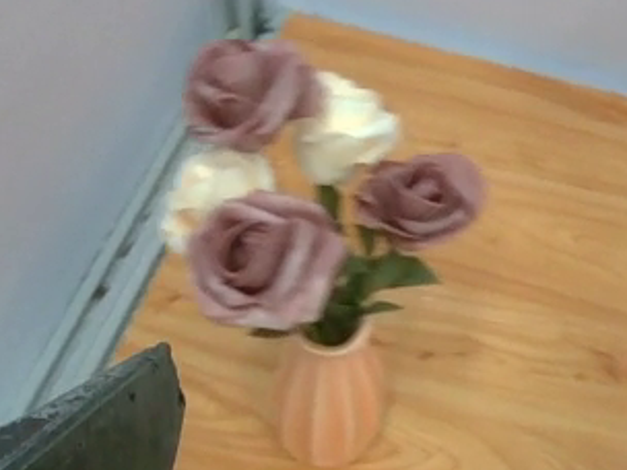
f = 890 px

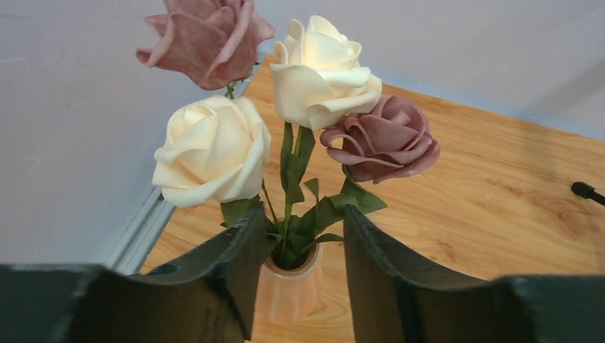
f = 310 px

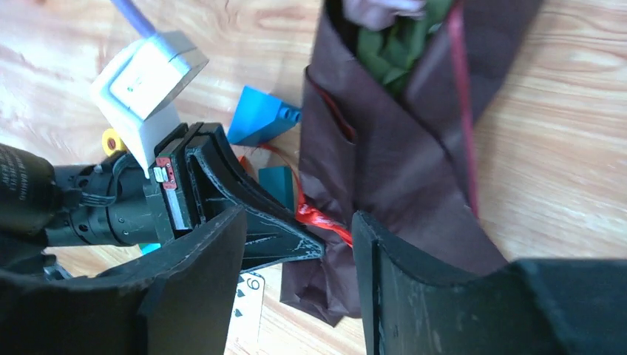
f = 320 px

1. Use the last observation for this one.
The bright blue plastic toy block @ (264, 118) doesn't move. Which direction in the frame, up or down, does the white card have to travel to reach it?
up
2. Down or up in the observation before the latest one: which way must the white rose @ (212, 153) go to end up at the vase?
down
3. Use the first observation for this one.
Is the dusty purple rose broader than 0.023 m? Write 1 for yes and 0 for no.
1
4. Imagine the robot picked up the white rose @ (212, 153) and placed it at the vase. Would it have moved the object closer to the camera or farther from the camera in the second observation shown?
farther
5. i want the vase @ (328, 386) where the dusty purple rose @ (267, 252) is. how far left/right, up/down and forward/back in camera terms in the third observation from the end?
left 0.008 m / up 0.061 m / back 0.104 m
